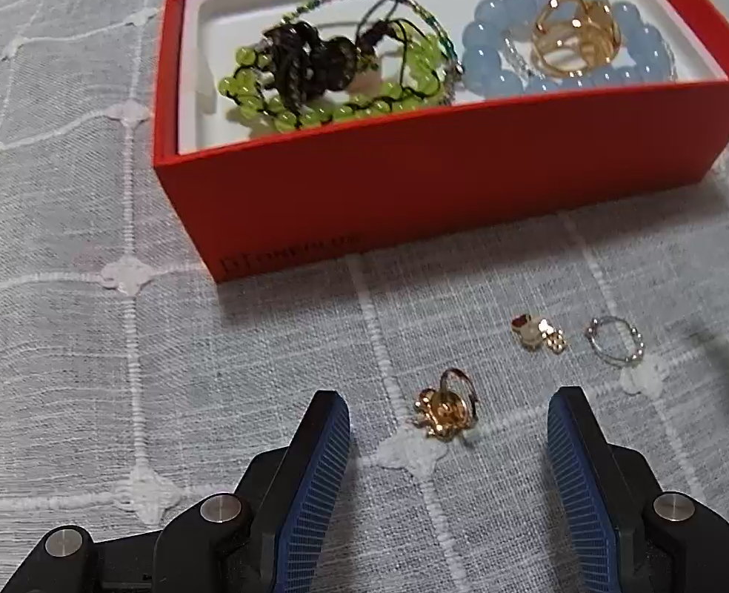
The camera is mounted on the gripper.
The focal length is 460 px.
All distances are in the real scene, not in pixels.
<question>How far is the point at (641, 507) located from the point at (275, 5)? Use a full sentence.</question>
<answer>The estimated distance from the point at (275, 5) to the point at (641, 507) is 0.162 metres.</answer>
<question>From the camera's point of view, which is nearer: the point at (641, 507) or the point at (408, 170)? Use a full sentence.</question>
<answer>Comparing the point at (641, 507) with the point at (408, 170), the nearer to the camera is the point at (641, 507).</answer>
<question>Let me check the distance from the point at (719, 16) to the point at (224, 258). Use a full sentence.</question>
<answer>The distance separating the point at (719, 16) and the point at (224, 258) is roughly 0.177 metres.</answer>
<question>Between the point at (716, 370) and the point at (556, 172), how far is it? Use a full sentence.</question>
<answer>A straight line from the point at (556, 172) to the point at (716, 370) would be 0.076 metres long.</answer>
